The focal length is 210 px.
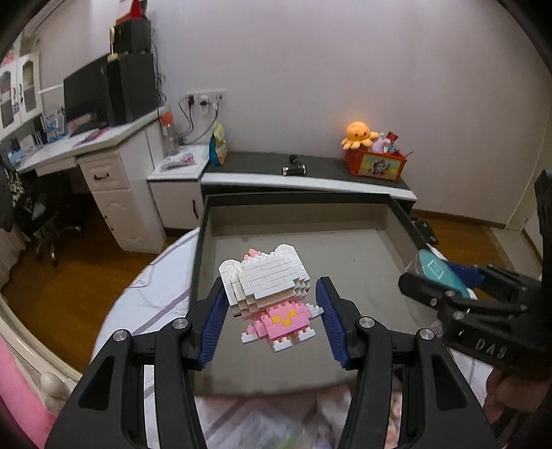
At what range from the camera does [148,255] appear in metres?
1.129

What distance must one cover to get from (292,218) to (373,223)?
5.52 inches

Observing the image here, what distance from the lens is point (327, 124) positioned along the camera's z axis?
1.117 meters

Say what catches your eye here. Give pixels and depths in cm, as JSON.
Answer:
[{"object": "big open box", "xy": [304, 214], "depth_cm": 30.7}]

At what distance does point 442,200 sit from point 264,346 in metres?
1.976

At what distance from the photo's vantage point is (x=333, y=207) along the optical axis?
1.008 feet

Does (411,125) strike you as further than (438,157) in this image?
No

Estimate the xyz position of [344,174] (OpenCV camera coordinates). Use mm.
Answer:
(401, -287, 1093)

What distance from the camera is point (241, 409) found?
139 millimetres

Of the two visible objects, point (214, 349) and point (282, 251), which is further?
point (282, 251)

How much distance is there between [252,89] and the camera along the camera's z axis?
3.265 ft

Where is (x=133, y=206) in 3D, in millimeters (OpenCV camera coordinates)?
(-678, -103, 890)

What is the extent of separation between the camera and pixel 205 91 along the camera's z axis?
0.988 meters

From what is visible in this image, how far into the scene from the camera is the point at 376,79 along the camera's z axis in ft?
2.914

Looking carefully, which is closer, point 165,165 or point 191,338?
point 191,338

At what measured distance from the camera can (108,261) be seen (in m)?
1.054

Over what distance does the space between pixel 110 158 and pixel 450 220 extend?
2.613 metres

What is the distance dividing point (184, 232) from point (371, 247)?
1.149 m
